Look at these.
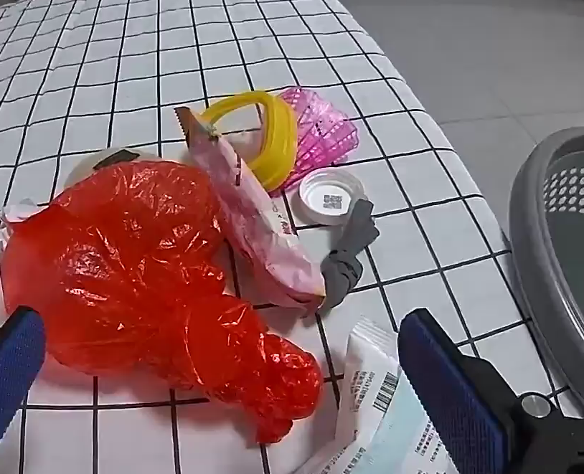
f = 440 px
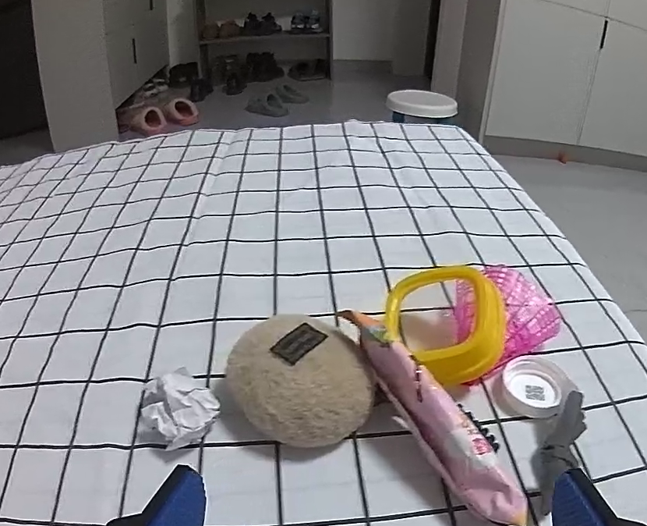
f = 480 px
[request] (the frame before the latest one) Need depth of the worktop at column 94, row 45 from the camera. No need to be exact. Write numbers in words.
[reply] Three hundred ninety-four millimetres
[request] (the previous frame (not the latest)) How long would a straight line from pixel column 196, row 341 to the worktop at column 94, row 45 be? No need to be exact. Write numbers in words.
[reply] Three hundred seventy-one millimetres
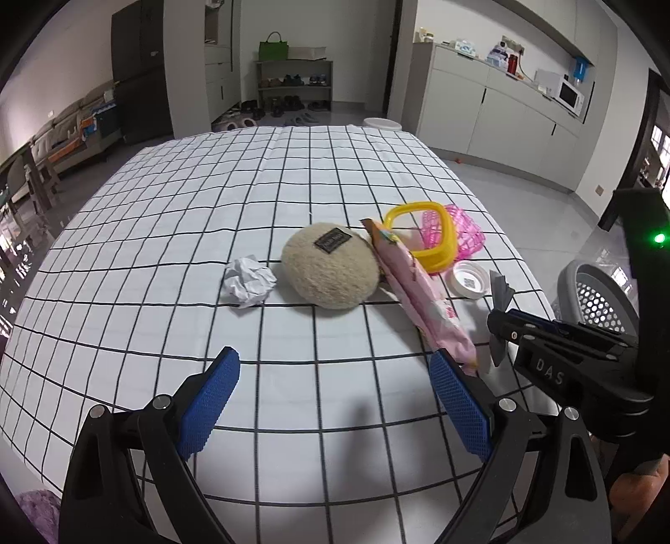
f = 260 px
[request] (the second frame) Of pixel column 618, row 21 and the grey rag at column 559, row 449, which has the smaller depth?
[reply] The grey rag at column 559, row 449
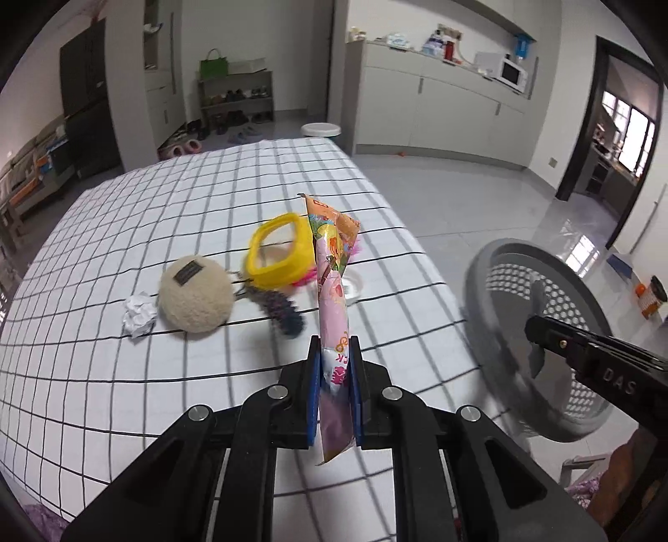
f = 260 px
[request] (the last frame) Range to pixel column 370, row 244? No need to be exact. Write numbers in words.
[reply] Two hundred eighty-one millimetres
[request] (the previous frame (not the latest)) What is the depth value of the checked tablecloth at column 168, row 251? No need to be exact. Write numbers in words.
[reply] Two hundred twenty-two millimetres
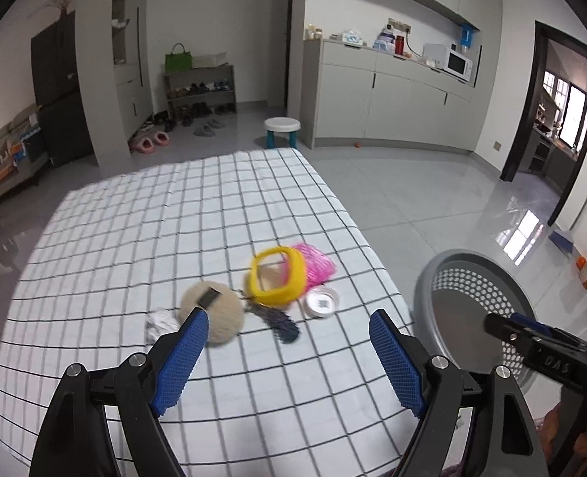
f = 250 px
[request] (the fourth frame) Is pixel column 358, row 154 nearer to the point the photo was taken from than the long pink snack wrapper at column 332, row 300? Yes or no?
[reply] No
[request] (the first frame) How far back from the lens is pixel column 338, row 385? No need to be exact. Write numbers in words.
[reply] Two hundred seven millimetres
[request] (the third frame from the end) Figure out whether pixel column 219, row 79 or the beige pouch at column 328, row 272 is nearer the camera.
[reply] The beige pouch at column 328, row 272
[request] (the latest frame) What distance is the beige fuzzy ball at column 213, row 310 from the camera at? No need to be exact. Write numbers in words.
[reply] Two hundred thirty-three millimetres
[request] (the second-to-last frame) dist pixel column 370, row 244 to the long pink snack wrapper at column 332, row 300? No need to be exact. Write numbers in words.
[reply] One hundred eighty-four millimetres
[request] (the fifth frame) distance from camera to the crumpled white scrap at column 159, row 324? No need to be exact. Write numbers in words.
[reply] Two hundred twenty-six millimetres
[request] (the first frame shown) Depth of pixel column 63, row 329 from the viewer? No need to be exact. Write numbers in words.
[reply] One hundred fifty-eight millimetres
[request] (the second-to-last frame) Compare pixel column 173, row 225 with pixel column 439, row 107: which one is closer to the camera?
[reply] Pixel column 173, row 225
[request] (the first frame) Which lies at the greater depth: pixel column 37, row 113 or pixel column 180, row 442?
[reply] Pixel column 37, row 113
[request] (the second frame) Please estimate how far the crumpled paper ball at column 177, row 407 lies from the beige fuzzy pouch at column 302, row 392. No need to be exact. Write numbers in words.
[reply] Sixty-three millimetres
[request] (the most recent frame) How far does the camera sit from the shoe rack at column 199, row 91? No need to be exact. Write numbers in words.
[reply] Two thousand two hundred twenty-three millimetres
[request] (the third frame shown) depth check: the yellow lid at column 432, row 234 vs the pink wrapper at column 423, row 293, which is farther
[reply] The yellow lid
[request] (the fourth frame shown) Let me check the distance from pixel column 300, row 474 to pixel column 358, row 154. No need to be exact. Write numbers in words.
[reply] One thousand eight hundred seven millimetres
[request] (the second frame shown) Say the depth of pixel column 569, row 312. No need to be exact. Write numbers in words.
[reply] Three hundred four millimetres
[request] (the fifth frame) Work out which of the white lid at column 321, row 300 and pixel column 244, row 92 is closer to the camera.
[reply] The white lid at column 321, row 300
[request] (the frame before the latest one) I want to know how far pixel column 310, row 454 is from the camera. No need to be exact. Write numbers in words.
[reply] One hundred thirty-eight millimetres
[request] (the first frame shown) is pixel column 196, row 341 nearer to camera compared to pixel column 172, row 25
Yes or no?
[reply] Yes
